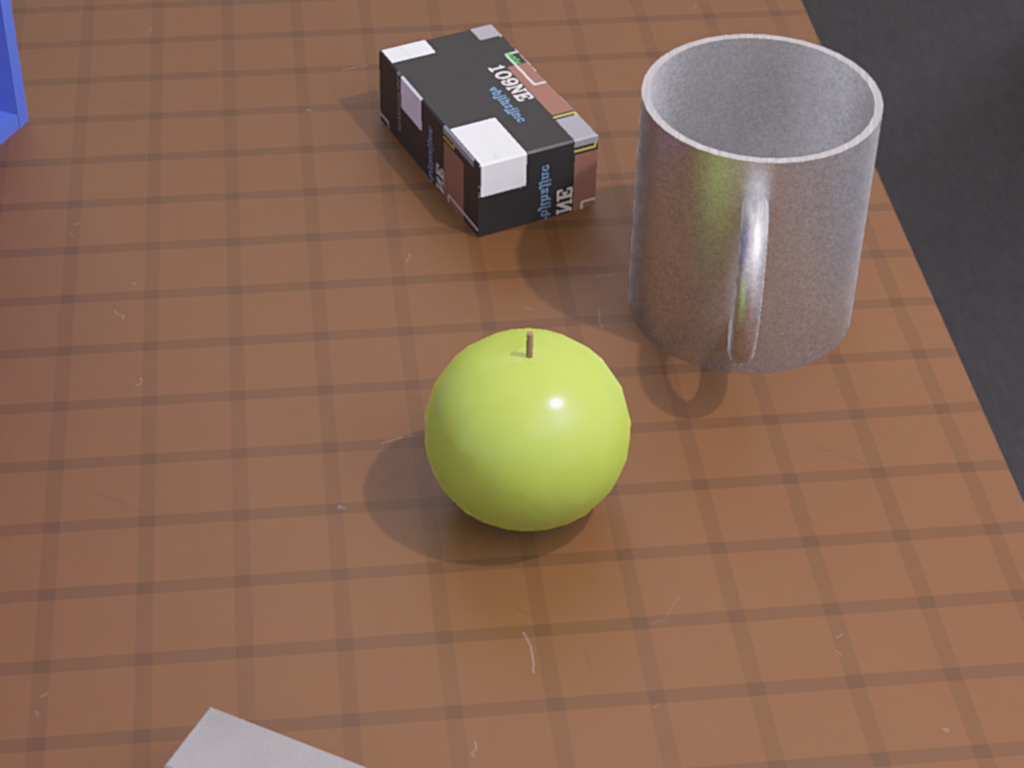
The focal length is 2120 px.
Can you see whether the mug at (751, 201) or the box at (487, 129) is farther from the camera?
box
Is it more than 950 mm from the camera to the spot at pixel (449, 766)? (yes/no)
No.
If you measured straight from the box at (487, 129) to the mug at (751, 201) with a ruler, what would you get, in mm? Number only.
164
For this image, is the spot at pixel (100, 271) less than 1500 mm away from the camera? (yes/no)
Yes.
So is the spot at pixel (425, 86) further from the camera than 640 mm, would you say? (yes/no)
Yes.
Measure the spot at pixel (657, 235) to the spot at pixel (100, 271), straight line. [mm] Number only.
235
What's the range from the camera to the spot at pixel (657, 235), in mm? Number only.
816
